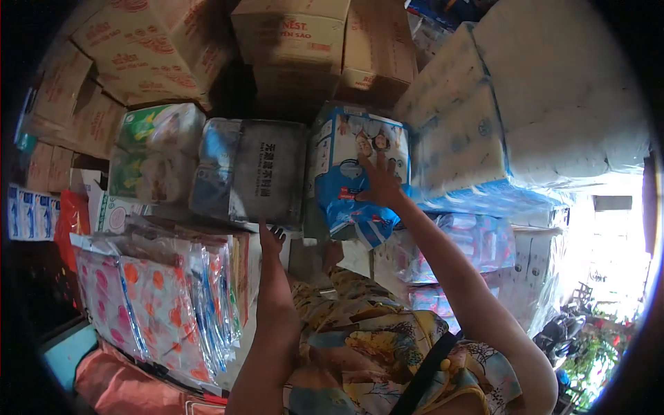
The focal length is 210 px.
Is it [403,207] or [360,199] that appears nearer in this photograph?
[403,207]

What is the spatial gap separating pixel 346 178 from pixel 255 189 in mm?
298

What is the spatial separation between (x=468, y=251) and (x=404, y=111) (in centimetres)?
46.4

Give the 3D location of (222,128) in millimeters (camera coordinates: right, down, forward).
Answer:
(-436, -301, 700)

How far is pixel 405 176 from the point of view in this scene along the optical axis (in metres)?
0.53

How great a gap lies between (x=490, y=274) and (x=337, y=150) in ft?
2.78

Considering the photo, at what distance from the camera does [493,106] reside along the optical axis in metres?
0.25

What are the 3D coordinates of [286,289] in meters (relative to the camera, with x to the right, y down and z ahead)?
(-0.101, 0.172, 0.407)

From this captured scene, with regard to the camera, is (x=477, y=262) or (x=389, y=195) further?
(x=477, y=262)

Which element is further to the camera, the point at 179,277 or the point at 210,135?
the point at 210,135

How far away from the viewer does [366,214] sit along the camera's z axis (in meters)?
0.52

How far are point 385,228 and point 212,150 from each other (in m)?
0.67

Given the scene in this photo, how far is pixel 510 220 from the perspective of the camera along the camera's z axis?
0.61 metres

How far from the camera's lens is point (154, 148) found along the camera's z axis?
57.3 cm

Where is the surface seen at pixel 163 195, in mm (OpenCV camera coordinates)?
(-636, -39, 598)

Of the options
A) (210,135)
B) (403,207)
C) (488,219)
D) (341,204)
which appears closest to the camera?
(403,207)

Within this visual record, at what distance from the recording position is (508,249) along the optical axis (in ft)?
1.83

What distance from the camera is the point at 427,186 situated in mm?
476

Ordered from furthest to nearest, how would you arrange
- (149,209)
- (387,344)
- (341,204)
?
(149,209), (341,204), (387,344)

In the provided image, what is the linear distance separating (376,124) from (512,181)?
352 millimetres

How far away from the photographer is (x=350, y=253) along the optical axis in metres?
1.25

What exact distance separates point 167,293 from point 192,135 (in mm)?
607

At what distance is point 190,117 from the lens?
0.62 meters
